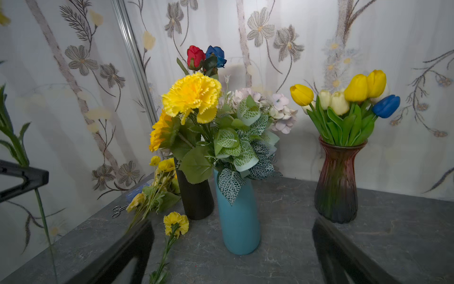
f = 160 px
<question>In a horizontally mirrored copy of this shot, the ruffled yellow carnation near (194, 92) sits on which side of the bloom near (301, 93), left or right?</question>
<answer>right</answer>
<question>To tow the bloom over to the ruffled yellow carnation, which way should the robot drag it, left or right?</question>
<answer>left</answer>
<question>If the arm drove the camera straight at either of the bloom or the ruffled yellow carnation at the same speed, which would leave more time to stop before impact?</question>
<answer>the bloom</answer>
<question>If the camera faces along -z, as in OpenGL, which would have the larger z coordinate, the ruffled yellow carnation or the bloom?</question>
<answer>the ruffled yellow carnation</answer>
